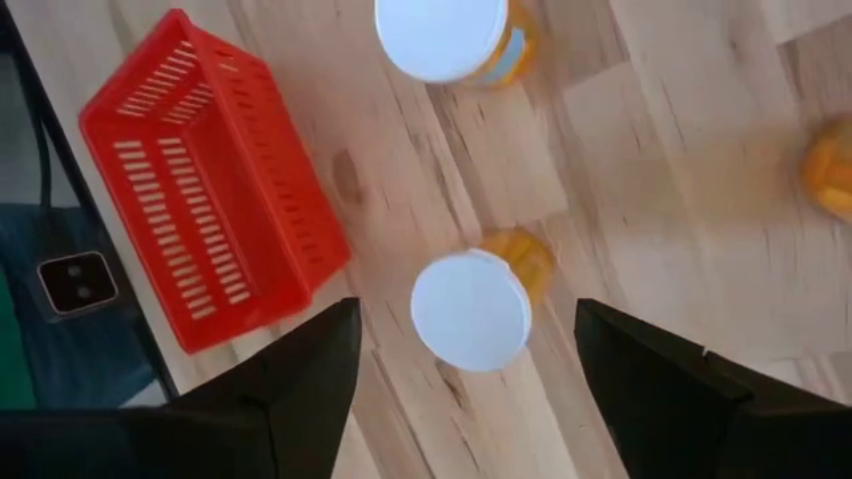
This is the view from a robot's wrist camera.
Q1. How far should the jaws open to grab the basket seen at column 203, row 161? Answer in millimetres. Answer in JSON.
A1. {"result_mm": 112}

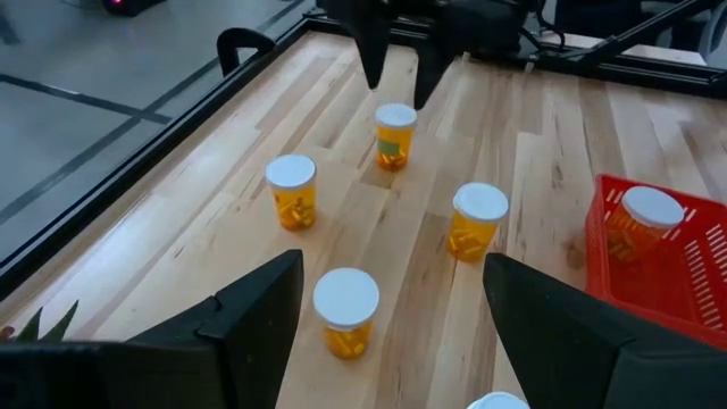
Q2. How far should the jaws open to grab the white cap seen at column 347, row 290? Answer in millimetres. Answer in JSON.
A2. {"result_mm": 44}

